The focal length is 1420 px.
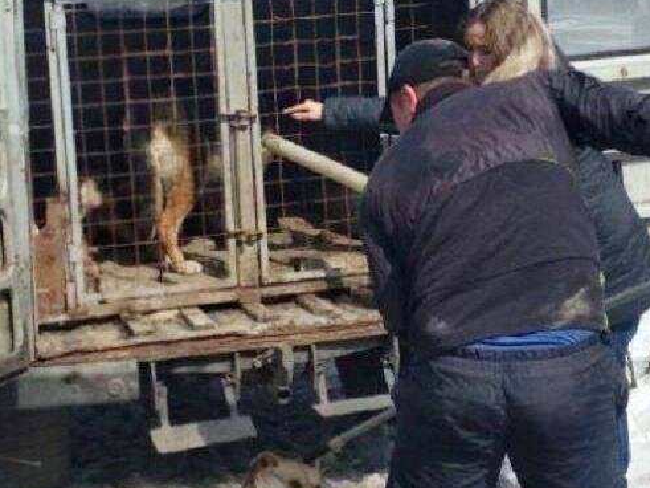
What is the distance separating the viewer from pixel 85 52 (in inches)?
256

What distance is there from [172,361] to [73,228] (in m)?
0.94

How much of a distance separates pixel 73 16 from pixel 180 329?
1676mm

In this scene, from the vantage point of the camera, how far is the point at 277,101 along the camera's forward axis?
679 centimetres

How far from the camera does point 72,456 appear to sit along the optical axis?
6202mm

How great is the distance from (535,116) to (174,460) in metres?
3.22

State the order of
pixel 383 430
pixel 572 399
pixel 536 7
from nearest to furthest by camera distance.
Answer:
pixel 572 399 < pixel 536 7 < pixel 383 430

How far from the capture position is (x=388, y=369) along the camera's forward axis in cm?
536

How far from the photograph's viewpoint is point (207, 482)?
5.85 m

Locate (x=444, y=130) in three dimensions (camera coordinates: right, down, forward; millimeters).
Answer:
(281, -267, 3373)

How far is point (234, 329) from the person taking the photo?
17.6 feet

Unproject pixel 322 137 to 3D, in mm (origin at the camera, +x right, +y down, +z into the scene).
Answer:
(-14, -508, 6797)

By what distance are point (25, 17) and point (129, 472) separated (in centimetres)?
196

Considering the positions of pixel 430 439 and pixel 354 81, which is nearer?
pixel 430 439

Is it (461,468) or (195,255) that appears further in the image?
(195,255)

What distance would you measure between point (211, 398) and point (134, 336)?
1474mm

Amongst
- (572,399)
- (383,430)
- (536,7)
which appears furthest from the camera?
(383,430)

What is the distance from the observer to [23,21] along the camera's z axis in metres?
5.40

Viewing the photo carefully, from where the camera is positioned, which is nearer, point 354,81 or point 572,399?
point 572,399

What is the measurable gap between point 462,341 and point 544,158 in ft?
1.56

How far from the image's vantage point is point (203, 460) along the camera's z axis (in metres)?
6.13

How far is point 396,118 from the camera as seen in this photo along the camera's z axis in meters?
3.90

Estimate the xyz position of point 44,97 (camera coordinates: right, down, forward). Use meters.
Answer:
(-1.27, -0.66, 6.42)
